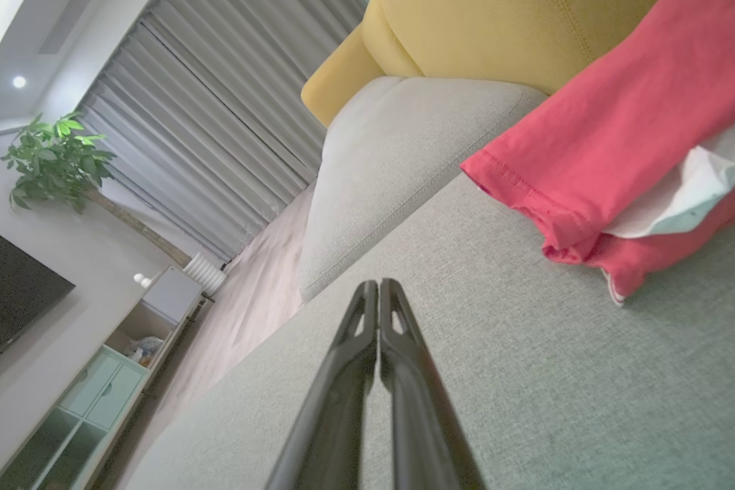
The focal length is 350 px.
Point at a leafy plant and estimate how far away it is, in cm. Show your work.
Pixel: (57, 157)
Edges: (20, 206), (82, 133)
Apparent size = sqrt((82 - 20)**2 + (206 - 133)**2) = 96 px
Real size ~ 72.5 cm
Depth = focal length * real size / apparent size = 350 * 72.5 / 96 = 264.3 cm
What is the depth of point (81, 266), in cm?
262.0
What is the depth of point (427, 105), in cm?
76.5
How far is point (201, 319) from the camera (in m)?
2.94
